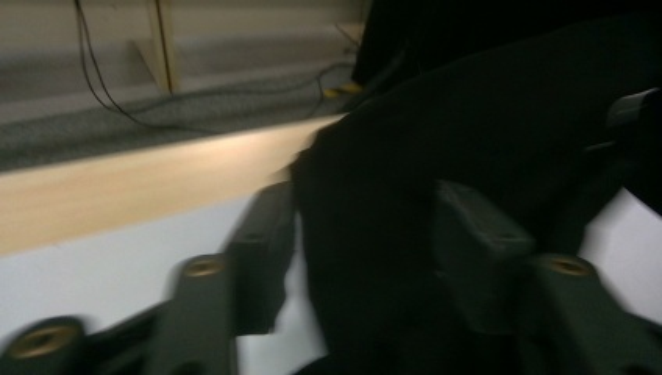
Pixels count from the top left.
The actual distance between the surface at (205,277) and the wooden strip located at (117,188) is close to 28 cm.
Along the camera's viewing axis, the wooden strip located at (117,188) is 30 cm out.
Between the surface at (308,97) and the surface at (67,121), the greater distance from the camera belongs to the surface at (308,97).
